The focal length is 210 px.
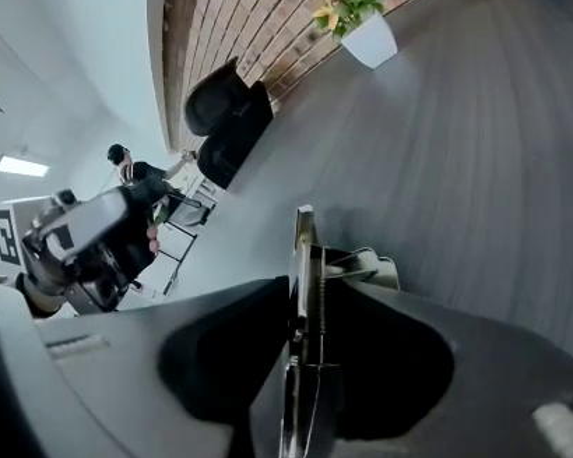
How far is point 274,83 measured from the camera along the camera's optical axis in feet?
2.546

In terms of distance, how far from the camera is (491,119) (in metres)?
0.087

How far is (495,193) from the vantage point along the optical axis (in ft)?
0.261

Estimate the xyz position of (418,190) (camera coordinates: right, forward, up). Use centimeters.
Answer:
(8.7, 12.2, 2.2)

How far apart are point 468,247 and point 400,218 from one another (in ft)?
0.157

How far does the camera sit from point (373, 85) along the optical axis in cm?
22.5

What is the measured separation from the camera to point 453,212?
0.098 metres

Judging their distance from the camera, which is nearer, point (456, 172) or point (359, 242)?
point (456, 172)

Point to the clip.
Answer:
(303,295)

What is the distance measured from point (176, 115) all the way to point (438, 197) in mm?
2333

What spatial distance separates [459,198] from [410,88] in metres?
0.148

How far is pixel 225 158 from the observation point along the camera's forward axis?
26.98 inches

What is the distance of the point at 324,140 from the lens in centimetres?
26.5

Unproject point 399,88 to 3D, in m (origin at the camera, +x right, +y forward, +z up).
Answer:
(0.124, 0.178, 0.150)

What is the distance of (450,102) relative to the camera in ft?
0.386

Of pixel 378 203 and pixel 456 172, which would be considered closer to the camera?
pixel 456 172

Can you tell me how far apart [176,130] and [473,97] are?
9.370 ft

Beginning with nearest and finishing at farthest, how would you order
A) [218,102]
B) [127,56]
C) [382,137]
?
[382,137] < [218,102] < [127,56]
